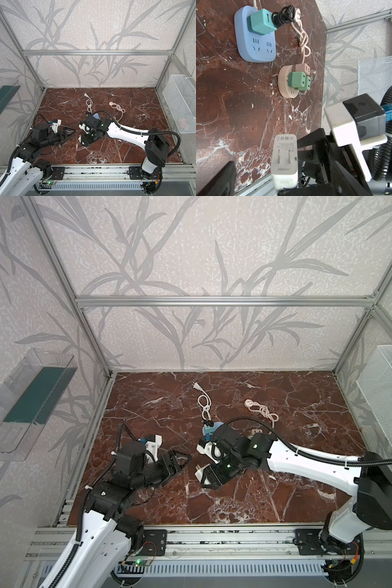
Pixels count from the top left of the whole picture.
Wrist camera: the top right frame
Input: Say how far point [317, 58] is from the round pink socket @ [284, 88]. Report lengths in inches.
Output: Taking depth into account, point [317, 58] and the round pink socket @ [284, 88] are 16 in apart.
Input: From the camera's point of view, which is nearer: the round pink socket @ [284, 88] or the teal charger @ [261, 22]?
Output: Of the round pink socket @ [284, 88] and the teal charger @ [261, 22], the shallower in depth is the teal charger.
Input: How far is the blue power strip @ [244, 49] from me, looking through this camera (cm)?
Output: The blue power strip @ [244, 49] lies at roughly 23 cm from the camera.
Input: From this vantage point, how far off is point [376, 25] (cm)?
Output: From where the picture was taken, point [376, 25] is about 76 cm away.
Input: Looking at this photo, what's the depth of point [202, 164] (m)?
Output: Looking through the camera, point [202, 164] is about 0.19 m away.
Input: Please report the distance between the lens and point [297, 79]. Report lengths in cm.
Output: In camera coordinates, point [297, 79] has a depth of 35 cm.
